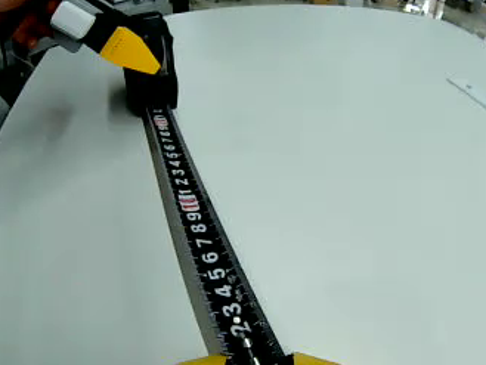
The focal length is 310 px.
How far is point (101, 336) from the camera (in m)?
0.126
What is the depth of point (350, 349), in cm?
12.9
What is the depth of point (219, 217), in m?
0.180
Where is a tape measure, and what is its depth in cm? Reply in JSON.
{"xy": [223, 300], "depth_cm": 12.7}
